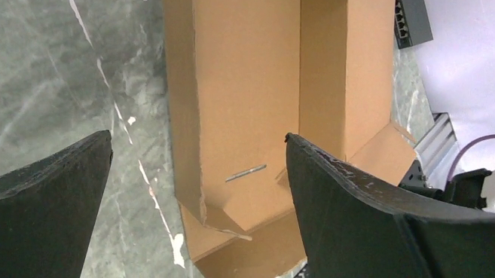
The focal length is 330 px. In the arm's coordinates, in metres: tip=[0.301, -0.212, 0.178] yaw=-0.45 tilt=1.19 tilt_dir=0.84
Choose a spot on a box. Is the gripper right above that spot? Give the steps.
Box: at (279, 2)
Where the gripper would land: (97, 152)
Gap right in the image ≈ 0.169 m
Gap up in the image ≈ 0.169 m
Image right, in the arm's axes = (cos(yaw), sin(yaw)) = (cos(-0.45), sin(-0.45)) = (0.900, -0.435)
Image up, in the arm's axes = (-sin(yaw), cos(yaw)) = (0.435, 0.900)
Move = gap right * image right + gap up * image up = 0.169 * (0.900, -0.435) + 0.169 * (0.435, 0.900) = (0.226, 0.079) m
Target = tip + move = (0.301, -0.212) + (0.226, 0.079) = (0.527, -0.133) m
Distance to move = sqrt(0.226^2 + 0.079^2) = 0.239 m
Lined up (within 0.02 m)? 0.239 >= 0.02, so no
